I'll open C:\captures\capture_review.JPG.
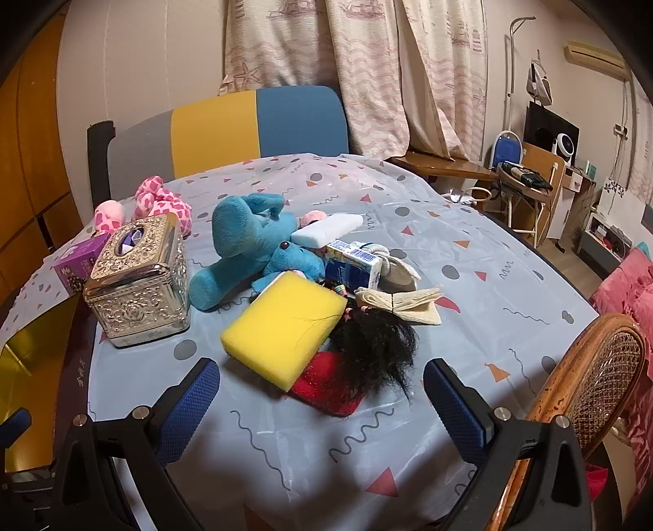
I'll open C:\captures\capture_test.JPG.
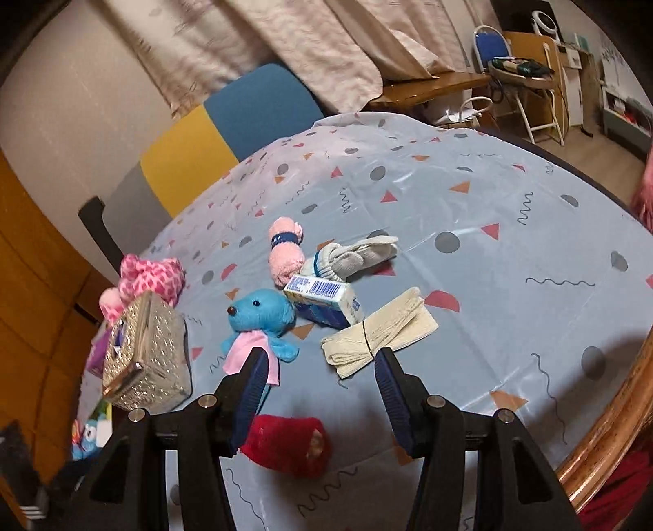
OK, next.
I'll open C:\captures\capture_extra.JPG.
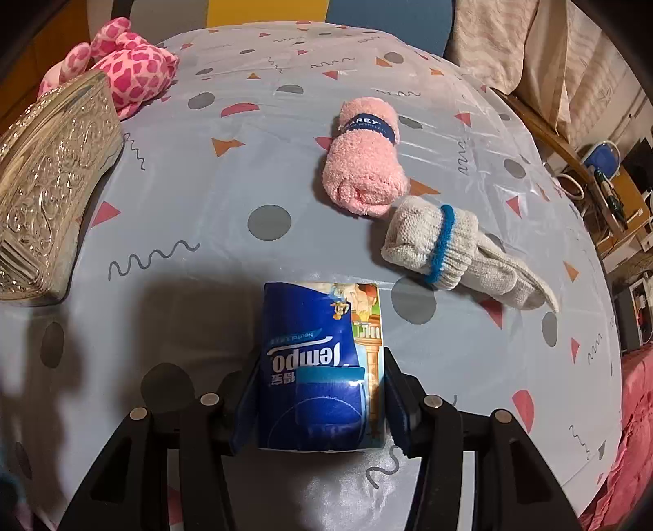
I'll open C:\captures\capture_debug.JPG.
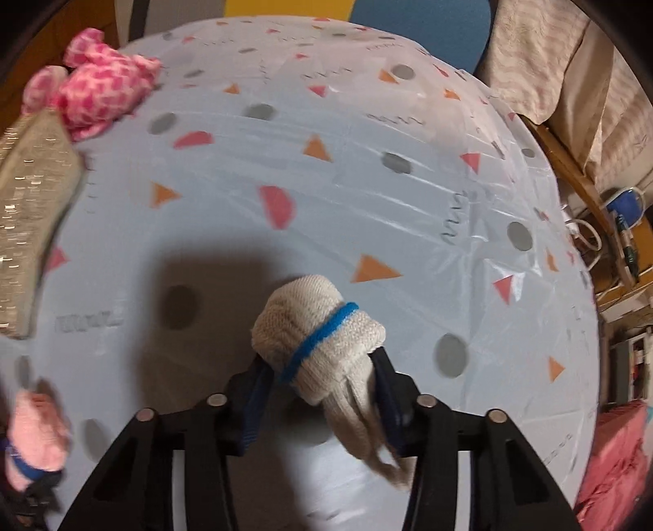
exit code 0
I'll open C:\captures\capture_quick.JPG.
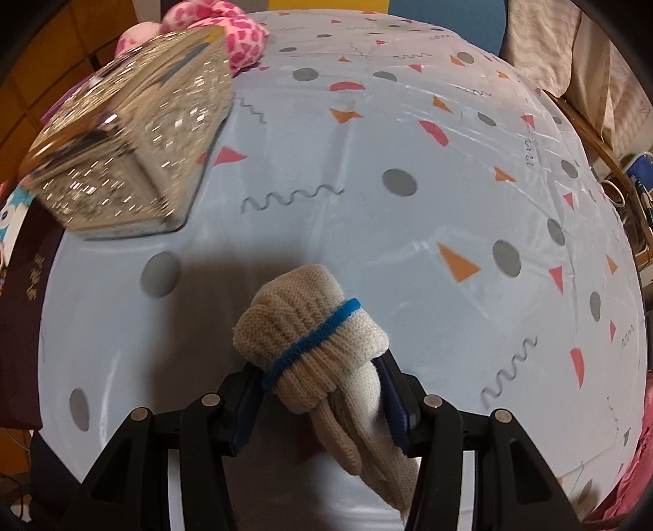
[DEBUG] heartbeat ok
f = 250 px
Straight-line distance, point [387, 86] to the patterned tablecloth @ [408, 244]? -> Approx. 8.5 inches.
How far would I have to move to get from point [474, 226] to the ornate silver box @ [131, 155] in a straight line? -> Approx. 8.5 inches.
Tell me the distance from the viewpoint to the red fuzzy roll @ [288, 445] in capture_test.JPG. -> Approx. 6.7 inches.
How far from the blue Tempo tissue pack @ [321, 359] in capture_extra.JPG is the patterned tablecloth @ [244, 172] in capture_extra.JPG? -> Approx. 5.6 inches.
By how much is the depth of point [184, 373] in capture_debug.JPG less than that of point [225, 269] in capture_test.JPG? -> 12.5 inches.
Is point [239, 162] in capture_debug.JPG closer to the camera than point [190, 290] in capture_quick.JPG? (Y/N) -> N.
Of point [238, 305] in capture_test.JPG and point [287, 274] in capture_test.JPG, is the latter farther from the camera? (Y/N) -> Y.
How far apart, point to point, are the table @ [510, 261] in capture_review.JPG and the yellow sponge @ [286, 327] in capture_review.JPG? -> Approx. 17.0 inches.
